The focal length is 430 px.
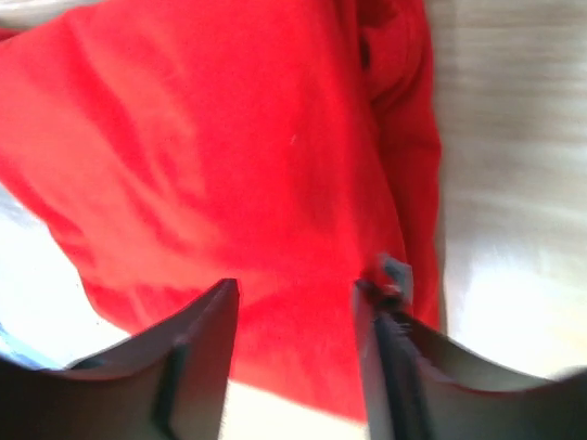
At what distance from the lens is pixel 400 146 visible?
129 millimetres

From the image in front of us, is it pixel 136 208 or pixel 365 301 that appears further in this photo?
pixel 136 208

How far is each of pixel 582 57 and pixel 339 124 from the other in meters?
0.06

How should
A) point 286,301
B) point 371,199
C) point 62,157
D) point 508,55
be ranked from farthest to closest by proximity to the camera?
point 62,157 → point 286,301 → point 371,199 → point 508,55

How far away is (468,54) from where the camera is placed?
0.11 metres

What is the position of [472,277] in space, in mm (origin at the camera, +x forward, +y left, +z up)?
(151, -65, -21)

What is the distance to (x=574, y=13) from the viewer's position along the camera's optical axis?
0.10 metres

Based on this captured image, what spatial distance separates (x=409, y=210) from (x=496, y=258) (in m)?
0.04

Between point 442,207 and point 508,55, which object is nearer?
point 508,55

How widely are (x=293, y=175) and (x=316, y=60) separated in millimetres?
36

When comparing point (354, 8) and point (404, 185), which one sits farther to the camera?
point (404, 185)

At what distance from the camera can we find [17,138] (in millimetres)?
216

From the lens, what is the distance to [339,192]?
0.13 m

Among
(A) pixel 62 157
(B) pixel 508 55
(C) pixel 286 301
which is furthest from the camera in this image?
(A) pixel 62 157

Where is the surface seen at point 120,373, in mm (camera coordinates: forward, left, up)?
(62, 25, -22)

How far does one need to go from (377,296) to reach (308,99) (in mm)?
59

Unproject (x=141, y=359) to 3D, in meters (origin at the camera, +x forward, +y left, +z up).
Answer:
(0.075, 0.027, -0.025)

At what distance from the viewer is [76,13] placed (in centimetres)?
15.1

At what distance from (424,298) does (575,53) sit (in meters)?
0.09

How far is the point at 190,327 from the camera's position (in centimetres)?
9.5

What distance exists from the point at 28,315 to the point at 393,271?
1.884ft

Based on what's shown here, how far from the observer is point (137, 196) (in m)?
0.18

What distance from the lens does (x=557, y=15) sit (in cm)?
9.6
